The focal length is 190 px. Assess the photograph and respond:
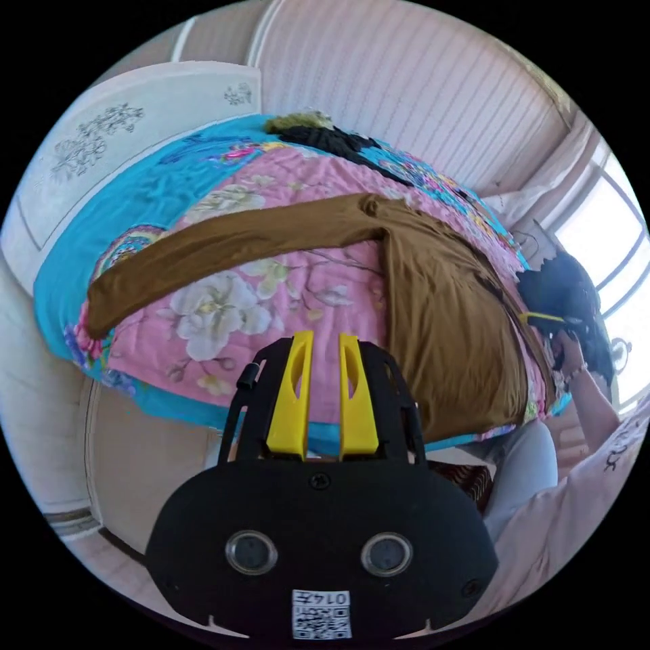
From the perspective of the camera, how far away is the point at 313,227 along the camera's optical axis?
339mm

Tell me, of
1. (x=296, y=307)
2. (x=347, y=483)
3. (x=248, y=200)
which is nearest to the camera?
(x=347, y=483)

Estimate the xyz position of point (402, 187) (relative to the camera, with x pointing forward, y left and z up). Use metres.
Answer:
(0.625, -0.308, 0.599)

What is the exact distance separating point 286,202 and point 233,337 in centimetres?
35.1

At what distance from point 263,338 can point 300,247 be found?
170mm

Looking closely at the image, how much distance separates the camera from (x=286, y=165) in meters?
0.472

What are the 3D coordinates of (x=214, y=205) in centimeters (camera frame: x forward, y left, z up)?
(32.0, 25.0, 27.7)

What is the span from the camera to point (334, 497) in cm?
4.1

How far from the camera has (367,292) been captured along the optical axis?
313 millimetres

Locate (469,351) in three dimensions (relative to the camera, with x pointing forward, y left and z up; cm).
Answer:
(32.8, -29.0, -3.9)

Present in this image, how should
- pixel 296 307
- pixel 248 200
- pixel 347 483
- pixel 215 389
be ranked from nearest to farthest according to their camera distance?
pixel 347 483 → pixel 215 389 → pixel 296 307 → pixel 248 200

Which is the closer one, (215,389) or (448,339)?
(215,389)

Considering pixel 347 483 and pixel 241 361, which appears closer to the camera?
pixel 347 483

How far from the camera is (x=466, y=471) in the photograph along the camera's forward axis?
0.342 m

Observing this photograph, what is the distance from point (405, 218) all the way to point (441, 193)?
0.775 metres

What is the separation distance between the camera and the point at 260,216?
31.6 cm

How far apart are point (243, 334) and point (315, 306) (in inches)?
4.25

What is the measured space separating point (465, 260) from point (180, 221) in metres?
0.775

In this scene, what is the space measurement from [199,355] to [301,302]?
0.158 metres

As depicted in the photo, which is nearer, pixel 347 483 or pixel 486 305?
pixel 347 483

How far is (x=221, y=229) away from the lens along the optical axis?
273 mm

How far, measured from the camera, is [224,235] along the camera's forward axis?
268 mm

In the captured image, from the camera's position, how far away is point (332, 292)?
292mm
